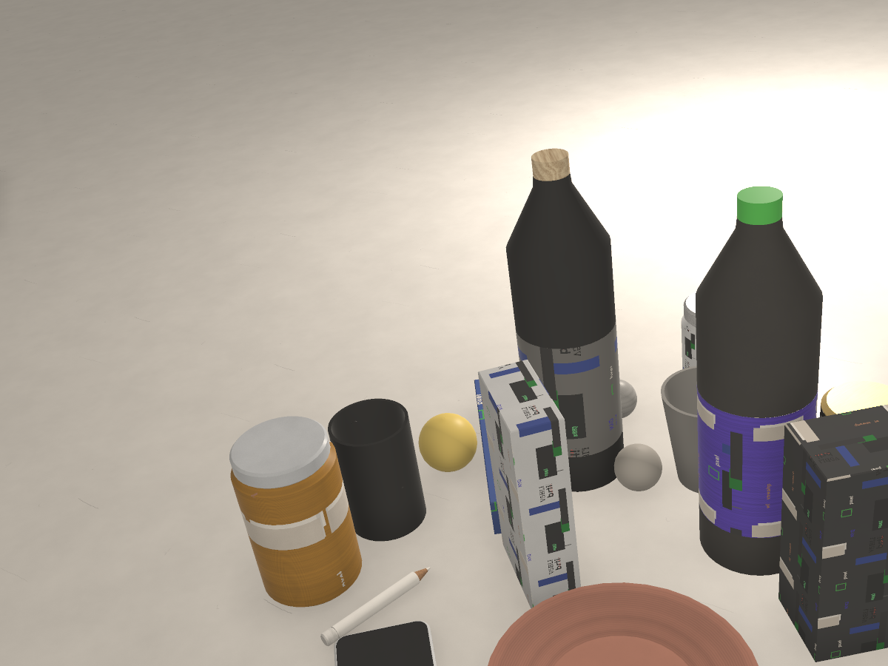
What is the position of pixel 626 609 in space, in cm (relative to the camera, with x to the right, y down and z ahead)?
(14.1, 21.4, 77.9)

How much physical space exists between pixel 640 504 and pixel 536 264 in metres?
0.25

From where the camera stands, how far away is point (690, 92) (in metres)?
1.85

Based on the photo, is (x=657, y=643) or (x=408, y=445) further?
(x=408, y=445)

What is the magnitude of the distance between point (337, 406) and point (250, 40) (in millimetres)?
1897

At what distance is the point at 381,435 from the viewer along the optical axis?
92.9 cm

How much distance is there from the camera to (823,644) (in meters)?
0.72

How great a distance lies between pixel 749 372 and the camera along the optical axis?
0.71m

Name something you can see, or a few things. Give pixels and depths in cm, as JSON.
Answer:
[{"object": "bottle", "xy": [569, 315], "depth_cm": 83.1}, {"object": "box", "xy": [530, 479], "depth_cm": 73.6}]

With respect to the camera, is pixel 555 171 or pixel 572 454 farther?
pixel 572 454

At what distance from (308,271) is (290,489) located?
2.197ft

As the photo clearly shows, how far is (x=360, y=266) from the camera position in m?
1.41

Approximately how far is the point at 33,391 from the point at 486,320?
56.1cm

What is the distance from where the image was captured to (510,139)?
5.794 feet

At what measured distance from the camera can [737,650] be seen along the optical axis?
725 mm

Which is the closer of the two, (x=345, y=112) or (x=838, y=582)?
(x=838, y=582)

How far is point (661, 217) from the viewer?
140.4cm

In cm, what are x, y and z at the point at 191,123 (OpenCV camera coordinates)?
(-53.5, -44.2, 212.6)
